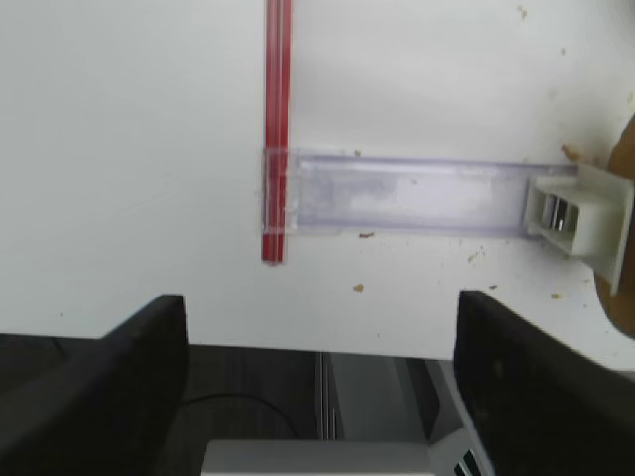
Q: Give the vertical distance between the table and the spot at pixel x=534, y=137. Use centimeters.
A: 0.0 cm.
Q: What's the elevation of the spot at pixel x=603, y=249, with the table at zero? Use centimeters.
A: 4.8 cm.
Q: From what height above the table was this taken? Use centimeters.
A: 21.9 cm.
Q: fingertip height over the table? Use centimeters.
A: 11.1 cm.
